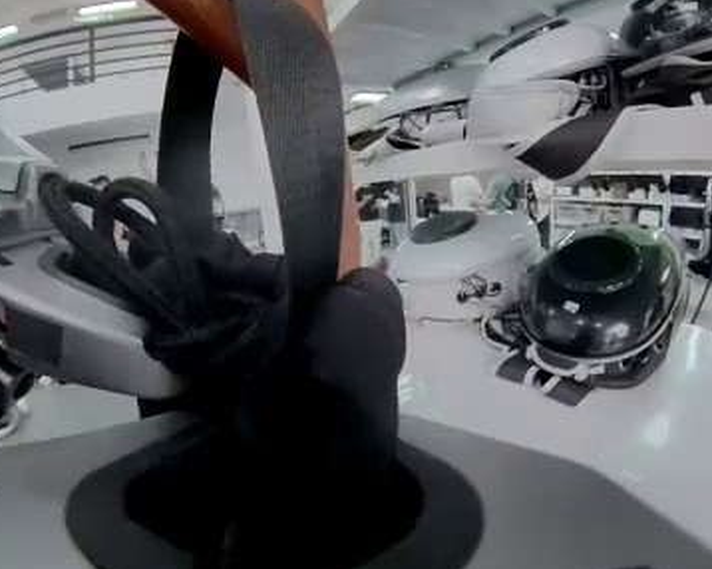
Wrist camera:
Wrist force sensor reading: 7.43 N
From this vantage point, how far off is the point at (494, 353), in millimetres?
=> 690
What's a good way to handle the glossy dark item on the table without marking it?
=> Lift gently, avoid scratching the shell
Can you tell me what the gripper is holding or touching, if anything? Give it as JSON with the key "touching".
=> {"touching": "black strap"}
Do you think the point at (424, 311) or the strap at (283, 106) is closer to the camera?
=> strap at (283, 106)
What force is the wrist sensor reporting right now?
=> The wrist sensor is reporting a force of 7.43 N.
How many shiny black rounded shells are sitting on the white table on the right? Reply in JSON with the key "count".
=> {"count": 1}
